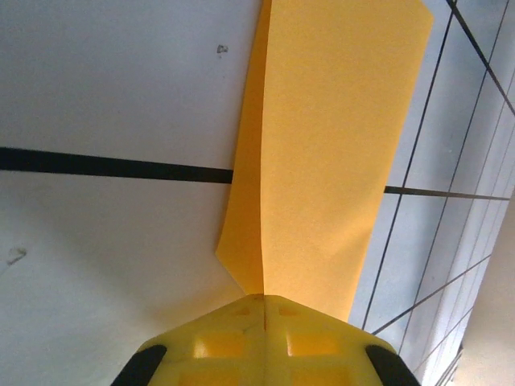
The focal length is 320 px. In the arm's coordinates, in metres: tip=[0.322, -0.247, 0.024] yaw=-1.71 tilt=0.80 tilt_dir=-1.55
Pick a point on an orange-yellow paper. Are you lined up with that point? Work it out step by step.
Orange-yellow paper: pixel (335, 63)
Where the gripper would land if lowered vertically: (233, 292)
Gap right in the picture ≈ 0.046 m
Gap up in the picture ≈ 0.069 m
Picture right, in the arm's axes = (cos(yaw), sin(yaw)) = (cos(-1.71), sin(-1.71)) = (-0.139, -0.990)
Picture up, in the arm's axes = (-sin(yaw), cos(yaw)) = (0.990, -0.139)
Move = gap right · picture right + gap up · picture up = 0.046 · (-0.139, -0.990) + 0.069 · (0.990, -0.139) = (0.062, -0.055) m
Target = tip + move = (0.322, -0.247) + (0.062, -0.055) = (0.384, -0.302) m
Length of the move = √(0.062² + (-0.055)²) = 0.083 m
Lined up (within 0.02 m)? 0.083 ≥ 0.02, so no
